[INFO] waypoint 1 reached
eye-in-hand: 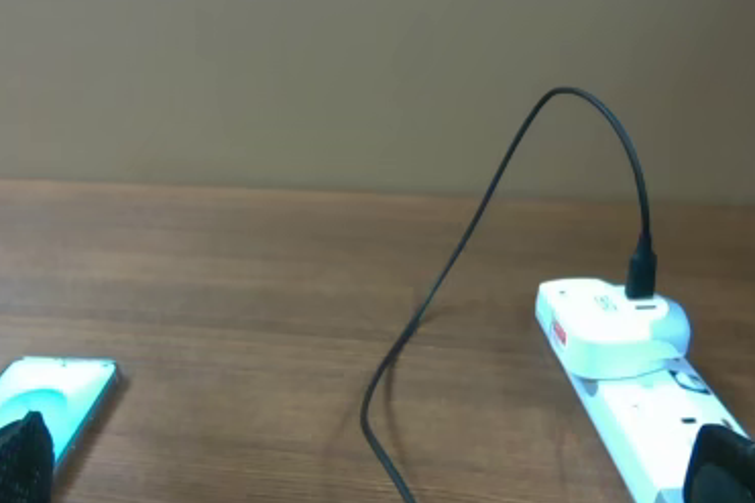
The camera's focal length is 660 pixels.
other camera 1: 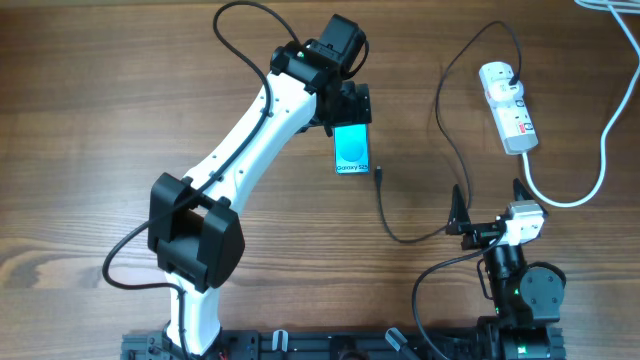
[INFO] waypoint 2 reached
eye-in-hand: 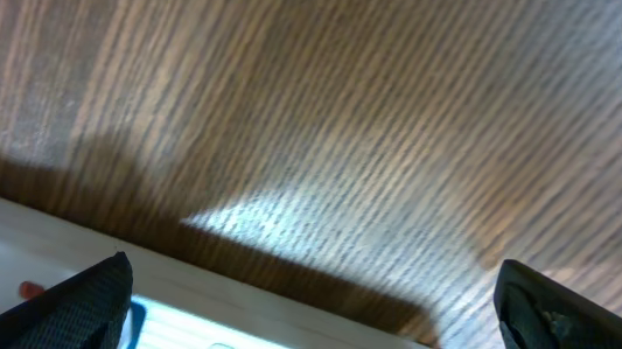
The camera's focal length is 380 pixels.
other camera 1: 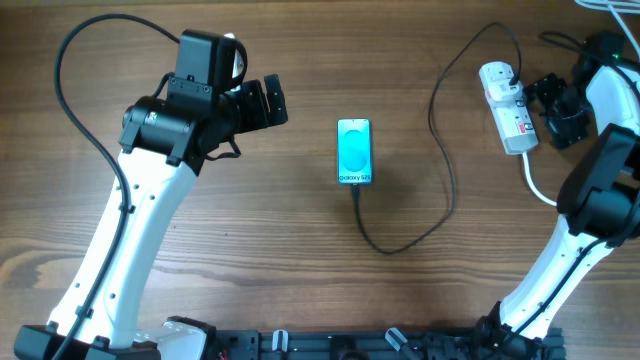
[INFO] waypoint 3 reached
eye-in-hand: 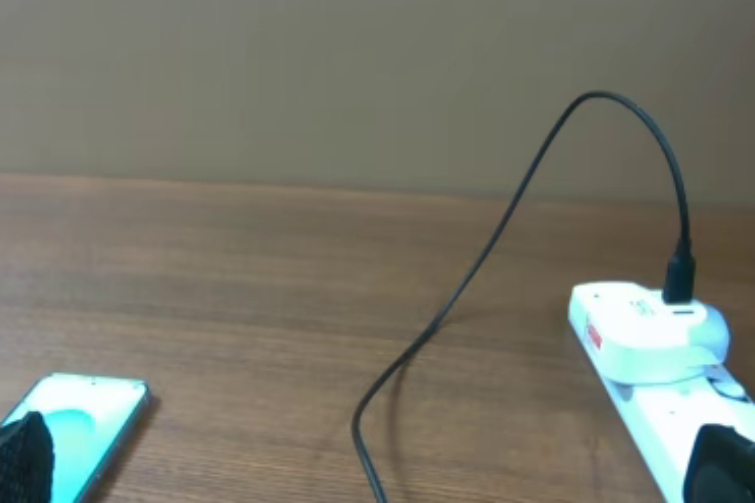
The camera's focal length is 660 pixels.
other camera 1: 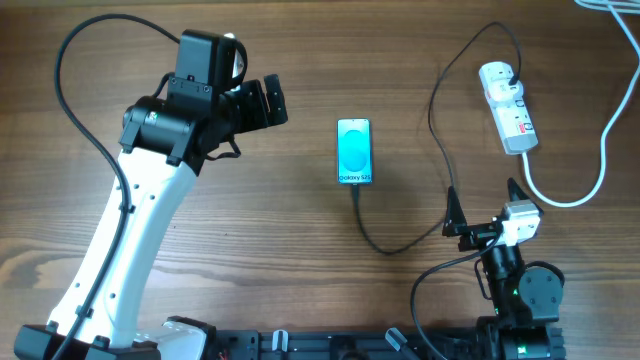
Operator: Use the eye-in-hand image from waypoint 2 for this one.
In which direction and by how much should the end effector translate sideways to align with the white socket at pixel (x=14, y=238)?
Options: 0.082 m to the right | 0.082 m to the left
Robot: 0.082 m to the left
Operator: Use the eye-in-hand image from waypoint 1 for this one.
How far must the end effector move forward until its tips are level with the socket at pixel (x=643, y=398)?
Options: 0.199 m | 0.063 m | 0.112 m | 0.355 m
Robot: 0.199 m
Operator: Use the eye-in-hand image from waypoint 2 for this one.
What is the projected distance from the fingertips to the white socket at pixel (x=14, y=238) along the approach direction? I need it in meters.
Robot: 0.010 m
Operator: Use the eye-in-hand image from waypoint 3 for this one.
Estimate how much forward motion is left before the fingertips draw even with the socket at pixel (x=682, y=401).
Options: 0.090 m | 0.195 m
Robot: 0.195 m
